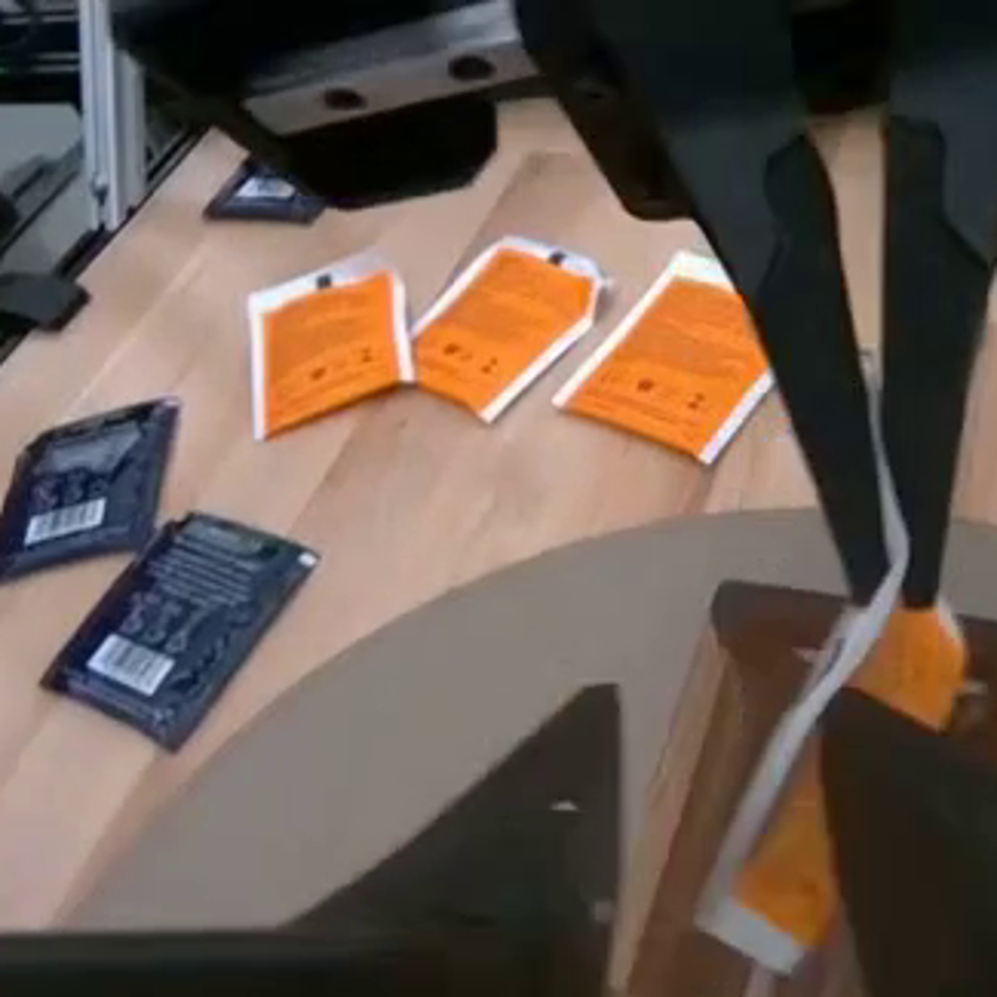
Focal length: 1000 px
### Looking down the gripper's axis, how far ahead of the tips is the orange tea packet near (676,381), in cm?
24.2 centimetres

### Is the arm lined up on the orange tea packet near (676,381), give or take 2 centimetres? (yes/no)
Yes

